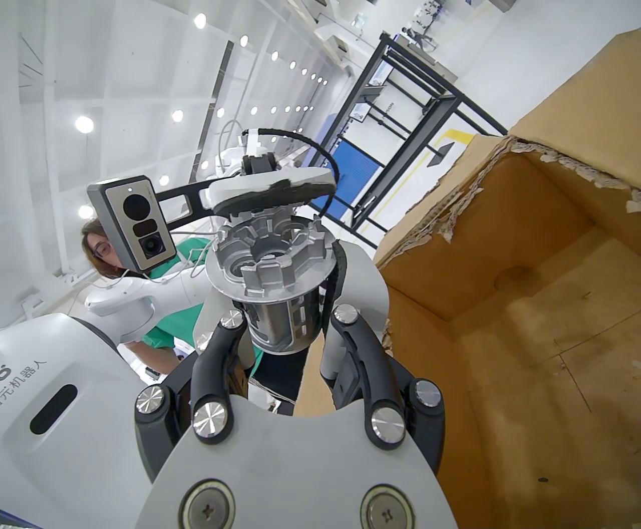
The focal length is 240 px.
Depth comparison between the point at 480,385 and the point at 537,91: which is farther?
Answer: The point at 537,91.
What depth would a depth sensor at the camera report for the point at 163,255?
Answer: 19.5 centimetres.
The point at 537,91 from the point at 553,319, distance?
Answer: 224.0 centimetres.
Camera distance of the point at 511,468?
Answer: 20.9 centimetres.
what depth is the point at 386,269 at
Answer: 36.0 centimetres.
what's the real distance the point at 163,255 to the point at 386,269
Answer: 28.9 centimetres.
